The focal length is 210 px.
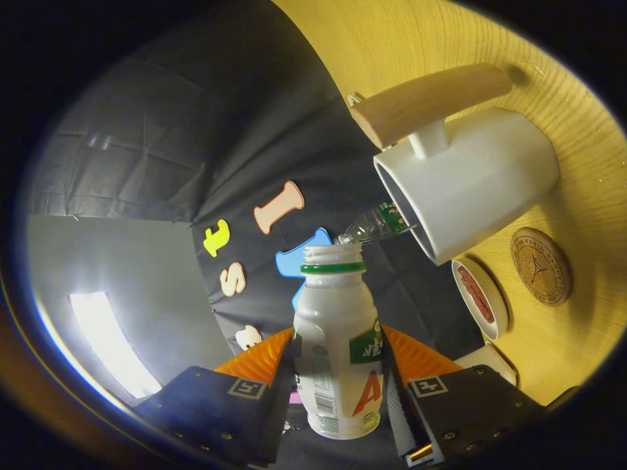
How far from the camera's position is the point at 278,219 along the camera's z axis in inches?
36.99

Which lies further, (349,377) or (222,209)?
(222,209)

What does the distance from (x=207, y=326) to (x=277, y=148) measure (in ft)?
4.034

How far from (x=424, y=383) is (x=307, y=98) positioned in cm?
102.3

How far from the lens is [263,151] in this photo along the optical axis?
95.5 centimetres

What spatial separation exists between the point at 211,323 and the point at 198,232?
65.7 centimetres

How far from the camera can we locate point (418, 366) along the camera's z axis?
72mm

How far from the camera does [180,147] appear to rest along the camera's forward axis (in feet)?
2.604

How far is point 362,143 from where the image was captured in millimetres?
795

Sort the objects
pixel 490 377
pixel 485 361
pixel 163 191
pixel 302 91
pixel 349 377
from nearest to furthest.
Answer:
pixel 490 377, pixel 349 377, pixel 485 361, pixel 302 91, pixel 163 191

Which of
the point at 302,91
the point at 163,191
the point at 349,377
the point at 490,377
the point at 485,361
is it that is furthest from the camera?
the point at 163,191

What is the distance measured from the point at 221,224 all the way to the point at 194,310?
2.144 ft

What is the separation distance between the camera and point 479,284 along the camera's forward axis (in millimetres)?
194

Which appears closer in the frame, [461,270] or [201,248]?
[461,270]

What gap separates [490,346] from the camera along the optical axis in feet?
0.901

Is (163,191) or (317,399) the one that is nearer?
(317,399)

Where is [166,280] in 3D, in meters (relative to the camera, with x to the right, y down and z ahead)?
(-0.944, 0.308, 1.098)

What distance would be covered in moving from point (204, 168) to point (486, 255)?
1.188 m

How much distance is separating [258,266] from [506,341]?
951mm

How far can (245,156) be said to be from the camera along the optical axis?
38.46 inches

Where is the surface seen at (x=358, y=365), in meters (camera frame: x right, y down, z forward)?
(0.021, 0.079, 0.092)

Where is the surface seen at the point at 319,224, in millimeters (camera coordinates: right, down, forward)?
(23, -49, 839)

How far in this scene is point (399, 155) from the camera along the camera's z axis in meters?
0.083
